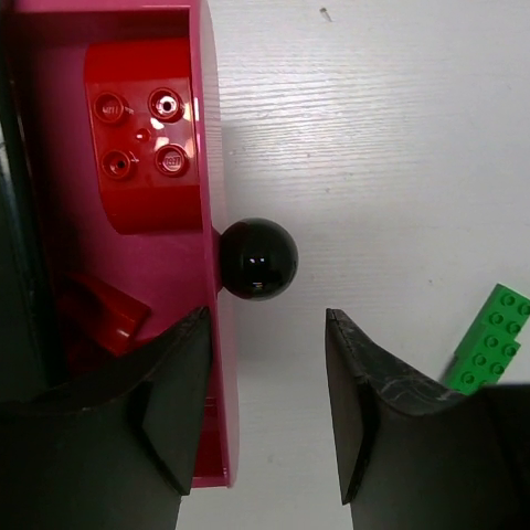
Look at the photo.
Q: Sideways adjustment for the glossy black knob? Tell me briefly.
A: Just about 0.5 centimeters left.
